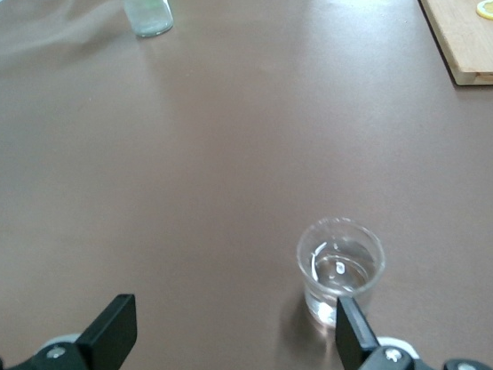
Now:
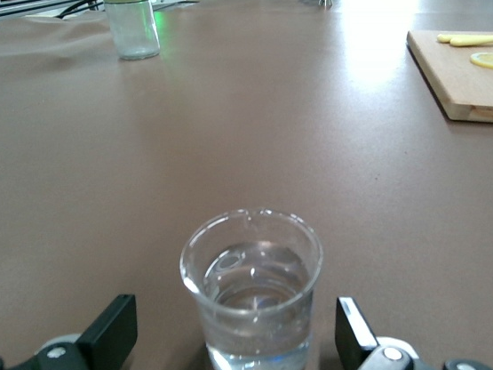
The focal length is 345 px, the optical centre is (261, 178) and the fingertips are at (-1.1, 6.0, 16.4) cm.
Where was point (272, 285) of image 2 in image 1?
[351, 264]
